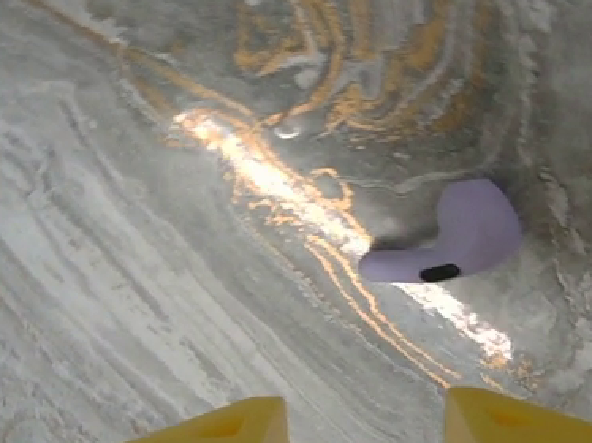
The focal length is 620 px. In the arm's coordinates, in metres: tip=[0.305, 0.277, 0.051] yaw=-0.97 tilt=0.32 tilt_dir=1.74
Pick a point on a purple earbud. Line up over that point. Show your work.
Purple earbud: pixel (480, 231)
Where the gripper would land: (415, 305)
Error right in the picture ≈ 0.014 m
Error up in the picture ≈ 0.020 m
Picture right, in the arm's axes = (cos(yaw), sin(yaw)) = (cos(-0.97), sin(-0.97)) = (0.565, -0.825)
Picture up, in the arm's axes = (-sin(yaw), cos(yaw)) = (0.825, 0.565)
Move = error right · picture right + error up · picture up = 0.014 · (0.565, -0.825) + 0.020 · (0.825, 0.565) = (0.024, 0.000) m
Target = tip + move = (0.305, 0.277) + (0.024, 0.000) = (0.329, 0.277) m
Distance to move = √(0.024² + 0.000²) = 0.024 m
Lined up before the move (within 0.02 m)? 0.024 ≥ 0.02, so no
